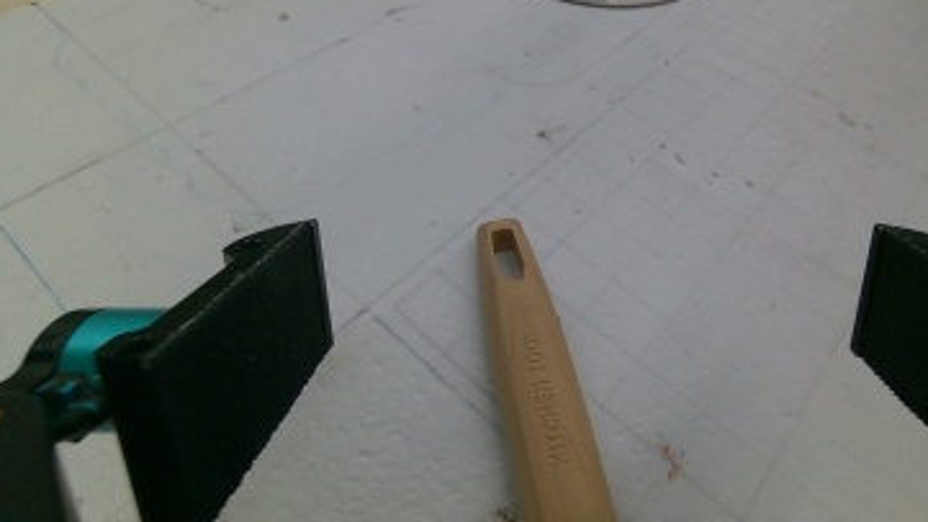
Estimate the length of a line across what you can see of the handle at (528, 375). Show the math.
Physical size ≈ 2.2 cm
Edge pixels: (497, 382), (572, 367)
Size in the image = √((572 − 497)² + (382 − 367)²) = 76 px
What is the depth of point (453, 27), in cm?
28.8
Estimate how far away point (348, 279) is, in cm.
18.8
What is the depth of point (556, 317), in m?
0.172
